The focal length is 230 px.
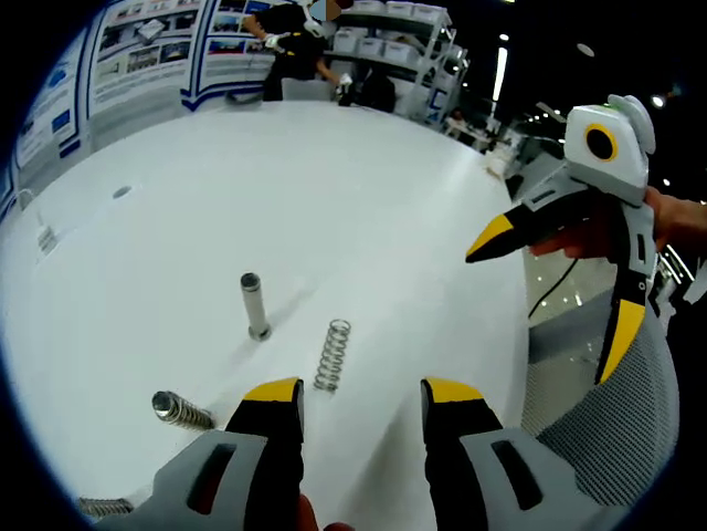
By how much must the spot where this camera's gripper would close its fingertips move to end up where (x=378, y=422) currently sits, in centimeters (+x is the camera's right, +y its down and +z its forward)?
(1.0, 4.2, 1.7)

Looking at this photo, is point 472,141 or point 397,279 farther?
point 472,141

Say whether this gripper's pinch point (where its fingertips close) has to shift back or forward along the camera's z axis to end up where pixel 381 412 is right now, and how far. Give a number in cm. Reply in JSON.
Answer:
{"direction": "forward", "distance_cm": 2.3}

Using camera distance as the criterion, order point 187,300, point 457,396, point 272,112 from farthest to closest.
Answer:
point 272,112, point 187,300, point 457,396

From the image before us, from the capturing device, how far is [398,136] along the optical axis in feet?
2.493

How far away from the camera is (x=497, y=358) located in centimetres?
18.9

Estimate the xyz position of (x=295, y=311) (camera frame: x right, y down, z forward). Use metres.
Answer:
(-0.049, 0.032, 0.178)

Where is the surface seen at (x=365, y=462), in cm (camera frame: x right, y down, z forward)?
(0.4, 12.0, 11.1)

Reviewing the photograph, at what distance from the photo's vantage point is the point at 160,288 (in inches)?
5.94

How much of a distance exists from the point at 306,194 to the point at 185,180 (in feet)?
0.658

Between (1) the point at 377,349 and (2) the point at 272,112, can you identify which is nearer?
(1) the point at 377,349

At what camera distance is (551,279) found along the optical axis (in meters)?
2.022

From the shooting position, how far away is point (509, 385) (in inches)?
6.68

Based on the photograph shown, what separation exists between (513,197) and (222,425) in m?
1.234

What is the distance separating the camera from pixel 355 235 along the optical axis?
263 mm

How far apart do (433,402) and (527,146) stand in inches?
264.44

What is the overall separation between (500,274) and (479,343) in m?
0.140

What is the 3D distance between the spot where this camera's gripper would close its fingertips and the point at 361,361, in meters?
0.048

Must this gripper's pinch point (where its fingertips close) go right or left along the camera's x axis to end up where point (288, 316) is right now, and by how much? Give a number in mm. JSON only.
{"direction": "left", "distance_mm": 57}

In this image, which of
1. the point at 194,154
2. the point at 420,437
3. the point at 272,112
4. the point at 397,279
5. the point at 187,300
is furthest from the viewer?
the point at 272,112

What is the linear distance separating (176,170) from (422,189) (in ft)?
1.496

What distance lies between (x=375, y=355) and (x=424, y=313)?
6.8 cm

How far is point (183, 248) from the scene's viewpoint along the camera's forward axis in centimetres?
18.7

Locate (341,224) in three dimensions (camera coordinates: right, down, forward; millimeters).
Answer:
(-19, -55, 272)

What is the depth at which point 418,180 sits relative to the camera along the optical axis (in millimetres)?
448

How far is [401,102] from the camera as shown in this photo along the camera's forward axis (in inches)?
72.26

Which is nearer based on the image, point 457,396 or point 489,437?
point 489,437
